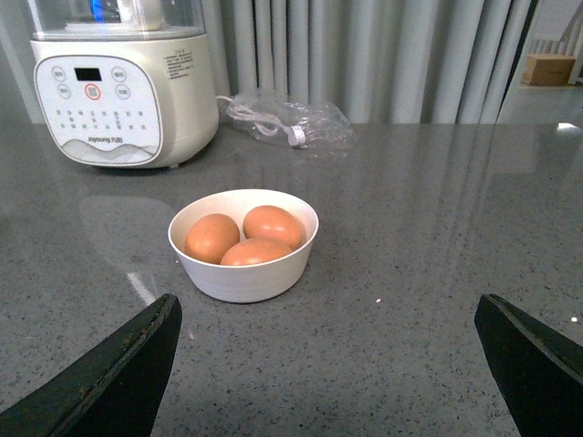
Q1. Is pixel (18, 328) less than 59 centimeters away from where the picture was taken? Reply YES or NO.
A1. YES.

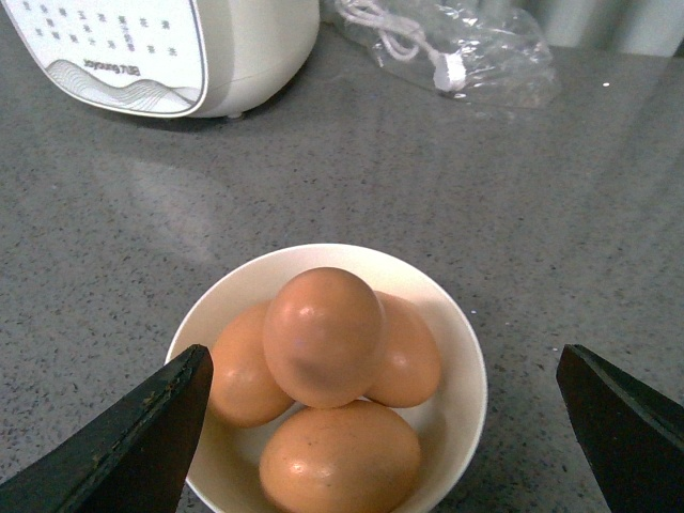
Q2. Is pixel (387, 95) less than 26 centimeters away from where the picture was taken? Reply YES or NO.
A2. NO.

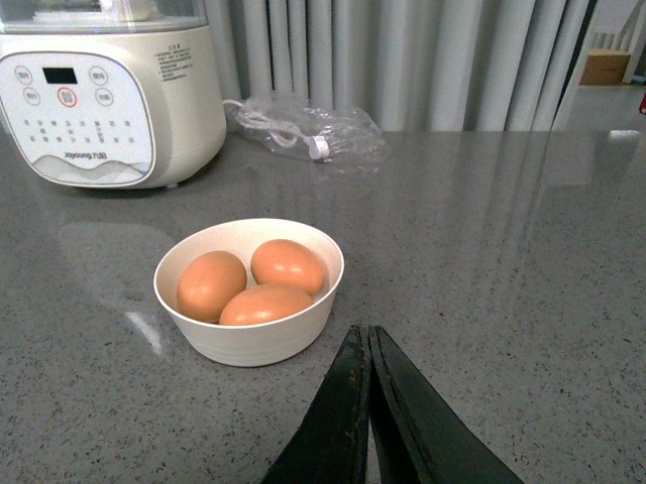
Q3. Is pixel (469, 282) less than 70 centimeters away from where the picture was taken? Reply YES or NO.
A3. YES.

